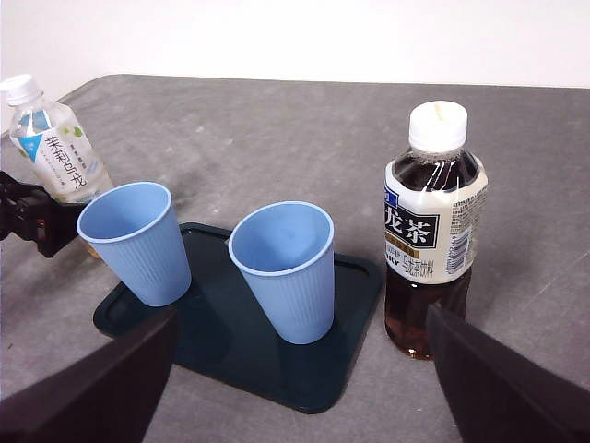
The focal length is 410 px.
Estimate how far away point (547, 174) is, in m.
0.485
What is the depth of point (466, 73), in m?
0.667
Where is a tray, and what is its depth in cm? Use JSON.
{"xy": [228, 341], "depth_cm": 38.0}
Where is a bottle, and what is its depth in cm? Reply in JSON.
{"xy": [437, 180], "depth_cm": 23.2}
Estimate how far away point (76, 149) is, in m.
0.410
